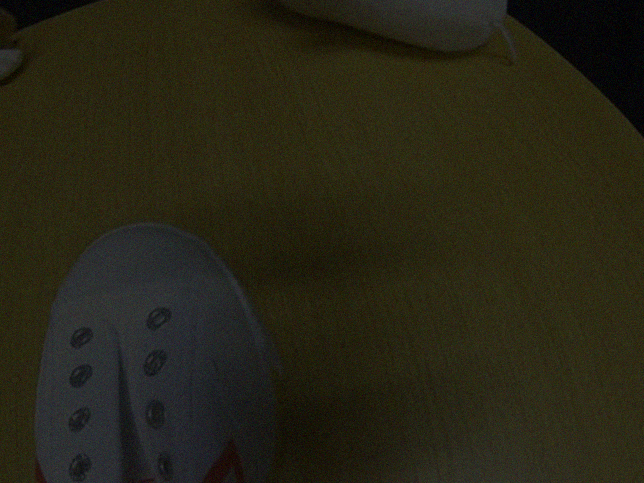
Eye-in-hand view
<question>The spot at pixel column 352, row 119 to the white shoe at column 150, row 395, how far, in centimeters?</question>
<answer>22.4</answer>
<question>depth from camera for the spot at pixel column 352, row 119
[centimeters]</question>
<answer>29.1</answer>
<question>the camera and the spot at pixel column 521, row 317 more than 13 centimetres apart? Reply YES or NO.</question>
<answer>YES</answer>
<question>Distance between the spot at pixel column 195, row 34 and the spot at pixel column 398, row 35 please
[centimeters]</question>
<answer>17.9</answer>
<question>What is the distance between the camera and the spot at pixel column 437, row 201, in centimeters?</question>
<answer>24.7</answer>
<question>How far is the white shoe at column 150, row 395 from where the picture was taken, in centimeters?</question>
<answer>13.1</answer>
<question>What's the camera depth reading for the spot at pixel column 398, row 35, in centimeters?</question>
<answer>30.8</answer>
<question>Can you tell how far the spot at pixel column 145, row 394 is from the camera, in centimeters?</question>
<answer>13.1</answer>
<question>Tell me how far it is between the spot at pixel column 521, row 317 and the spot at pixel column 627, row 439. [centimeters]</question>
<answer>8.1</answer>
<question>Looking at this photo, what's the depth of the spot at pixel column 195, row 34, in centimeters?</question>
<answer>38.2</answer>
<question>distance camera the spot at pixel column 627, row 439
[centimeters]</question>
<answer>16.5</answer>
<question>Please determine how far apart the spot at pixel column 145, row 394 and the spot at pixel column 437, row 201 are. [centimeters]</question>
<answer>17.9</answer>
